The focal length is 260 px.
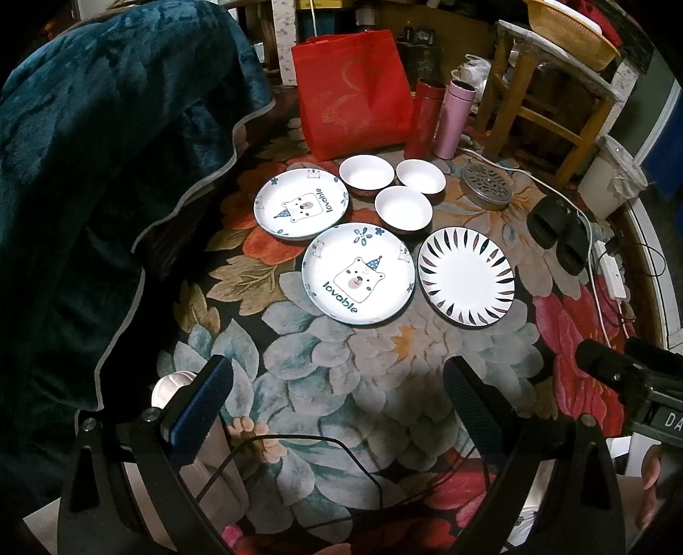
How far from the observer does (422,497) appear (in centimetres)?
29.4

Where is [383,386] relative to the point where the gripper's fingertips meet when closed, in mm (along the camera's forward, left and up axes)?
(244, -66, -120)

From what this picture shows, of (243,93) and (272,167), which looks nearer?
(243,93)

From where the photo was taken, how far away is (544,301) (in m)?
0.43

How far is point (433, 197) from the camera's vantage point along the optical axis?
54.2 cm

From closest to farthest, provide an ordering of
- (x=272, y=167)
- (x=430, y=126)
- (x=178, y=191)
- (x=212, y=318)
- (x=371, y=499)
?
(x=371, y=499), (x=178, y=191), (x=212, y=318), (x=430, y=126), (x=272, y=167)

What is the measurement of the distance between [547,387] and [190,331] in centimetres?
67.7

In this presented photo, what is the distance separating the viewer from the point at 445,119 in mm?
507

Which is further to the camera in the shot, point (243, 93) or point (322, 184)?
point (322, 184)

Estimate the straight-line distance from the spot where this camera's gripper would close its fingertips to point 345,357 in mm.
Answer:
278

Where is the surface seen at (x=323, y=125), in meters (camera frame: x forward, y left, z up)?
(0.492, 0.034, 0.341)

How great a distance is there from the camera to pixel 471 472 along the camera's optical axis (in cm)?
30.6

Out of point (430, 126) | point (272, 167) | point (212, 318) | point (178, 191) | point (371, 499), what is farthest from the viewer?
point (272, 167)

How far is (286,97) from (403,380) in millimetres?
969

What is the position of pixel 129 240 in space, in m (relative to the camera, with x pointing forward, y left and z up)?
(0.311, 0.329, 0.069)

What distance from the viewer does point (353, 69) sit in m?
0.38

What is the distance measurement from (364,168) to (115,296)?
531mm

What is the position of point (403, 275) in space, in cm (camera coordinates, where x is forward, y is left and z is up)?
(43.9, -10.8, 1.6)

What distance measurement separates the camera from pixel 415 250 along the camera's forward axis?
48.1cm

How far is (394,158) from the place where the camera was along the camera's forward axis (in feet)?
1.97

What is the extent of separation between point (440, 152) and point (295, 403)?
0.66 metres

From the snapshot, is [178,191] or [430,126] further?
[430,126]

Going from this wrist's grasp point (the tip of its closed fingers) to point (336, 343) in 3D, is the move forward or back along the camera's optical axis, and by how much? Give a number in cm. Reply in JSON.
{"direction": "forward", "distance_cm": 27.6}

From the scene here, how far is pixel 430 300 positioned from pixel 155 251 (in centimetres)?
57.4

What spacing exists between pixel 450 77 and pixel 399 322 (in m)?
0.99

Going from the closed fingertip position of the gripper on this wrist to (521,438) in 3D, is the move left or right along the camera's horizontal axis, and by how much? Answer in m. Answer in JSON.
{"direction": "right", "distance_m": 0.055}

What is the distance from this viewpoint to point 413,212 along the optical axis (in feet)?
1.60
